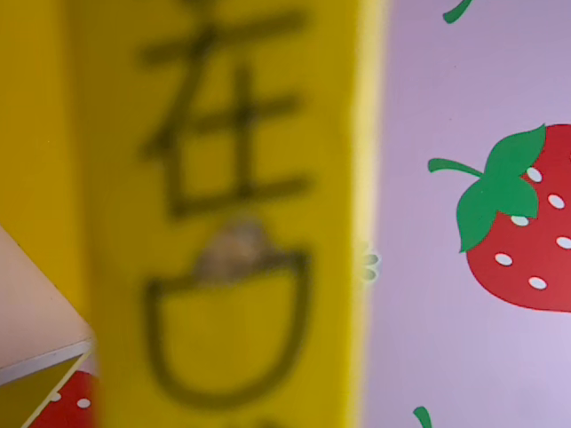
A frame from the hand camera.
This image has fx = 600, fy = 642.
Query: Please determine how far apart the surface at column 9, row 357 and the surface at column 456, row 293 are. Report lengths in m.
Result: around 0.454 meters
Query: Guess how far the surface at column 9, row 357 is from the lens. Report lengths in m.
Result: around 0.255 meters
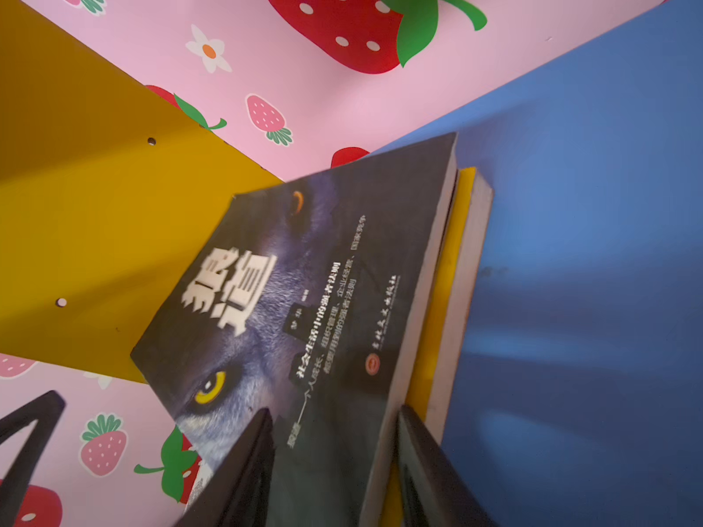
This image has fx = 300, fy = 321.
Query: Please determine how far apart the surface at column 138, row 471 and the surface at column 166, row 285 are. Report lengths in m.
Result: around 0.522 meters
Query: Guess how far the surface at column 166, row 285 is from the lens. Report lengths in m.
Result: around 0.229 meters
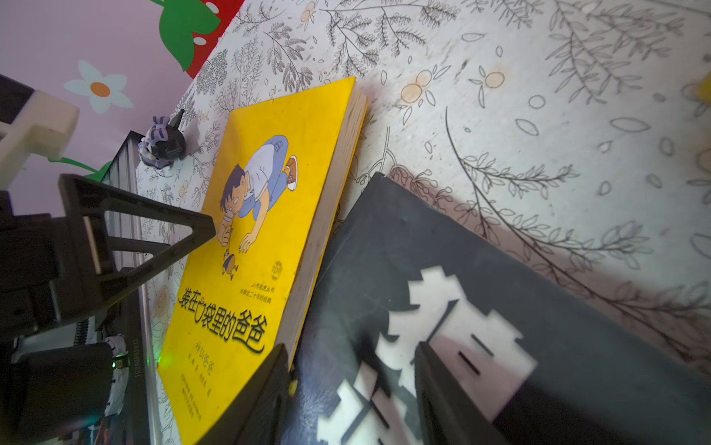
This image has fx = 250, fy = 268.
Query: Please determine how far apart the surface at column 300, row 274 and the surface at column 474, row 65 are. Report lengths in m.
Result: around 0.134 meters
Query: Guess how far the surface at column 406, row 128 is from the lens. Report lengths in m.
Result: around 0.142 meters
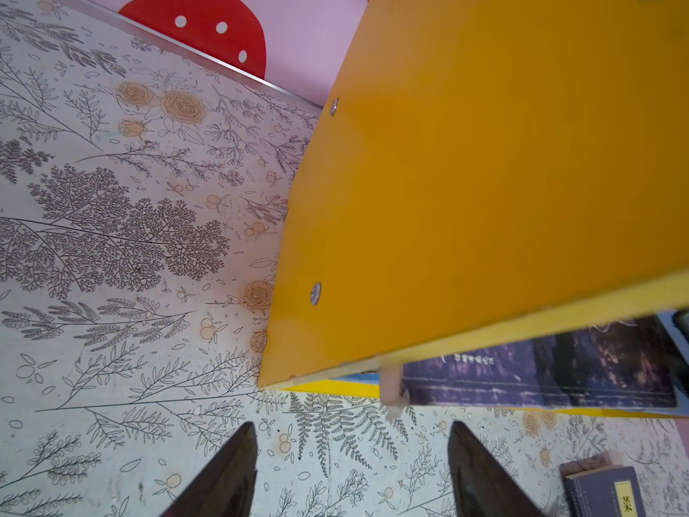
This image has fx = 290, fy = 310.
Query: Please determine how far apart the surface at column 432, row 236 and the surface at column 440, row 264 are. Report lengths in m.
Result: around 0.008 meters
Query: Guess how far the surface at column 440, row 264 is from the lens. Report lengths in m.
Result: around 0.063 meters
